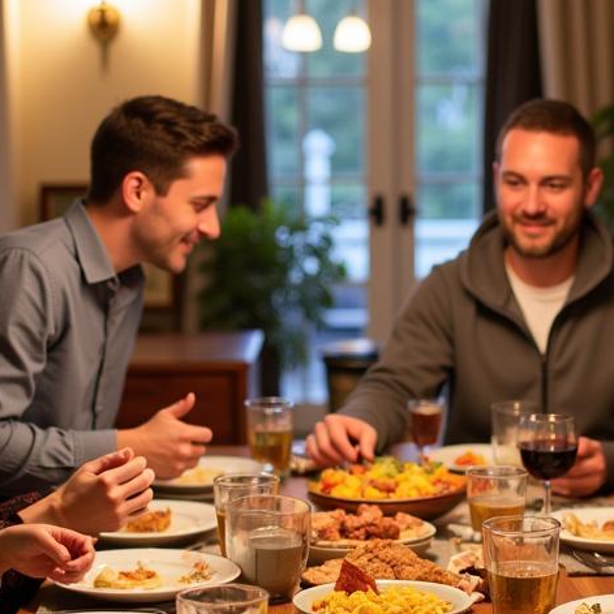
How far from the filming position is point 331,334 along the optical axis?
25.3ft

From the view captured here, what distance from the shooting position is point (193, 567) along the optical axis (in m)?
2.06

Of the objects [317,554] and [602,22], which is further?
[602,22]

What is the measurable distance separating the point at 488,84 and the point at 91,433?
443cm

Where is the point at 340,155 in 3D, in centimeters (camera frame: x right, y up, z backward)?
(17, 75, -735)

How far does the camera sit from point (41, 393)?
3.11m

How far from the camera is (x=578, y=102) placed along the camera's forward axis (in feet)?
21.6

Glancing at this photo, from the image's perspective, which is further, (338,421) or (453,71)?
(453,71)

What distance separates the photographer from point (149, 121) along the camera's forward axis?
10.6 feet

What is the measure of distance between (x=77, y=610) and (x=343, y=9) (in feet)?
18.8

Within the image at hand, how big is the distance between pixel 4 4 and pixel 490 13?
2.20m

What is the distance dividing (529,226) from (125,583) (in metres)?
1.71

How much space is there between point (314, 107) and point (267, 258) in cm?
115

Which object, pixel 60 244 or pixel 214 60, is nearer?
pixel 60 244

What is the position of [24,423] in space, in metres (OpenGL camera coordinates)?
(-0.56, -0.23, -2.94)

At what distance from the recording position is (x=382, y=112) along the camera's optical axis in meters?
7.33

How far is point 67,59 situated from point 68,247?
12.7 ft

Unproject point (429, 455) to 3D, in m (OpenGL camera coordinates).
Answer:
(0.24, -0.29, -2.90)

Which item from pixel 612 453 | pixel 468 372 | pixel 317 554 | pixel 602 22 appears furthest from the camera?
pixel 602 22

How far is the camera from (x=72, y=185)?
22.4ft

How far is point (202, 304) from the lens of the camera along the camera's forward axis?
21.9 feet

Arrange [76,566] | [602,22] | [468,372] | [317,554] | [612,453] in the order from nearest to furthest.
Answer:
[76,566]
[317,554]
[612,453]
[468,372]
[602,22]

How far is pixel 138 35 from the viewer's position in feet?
22.2
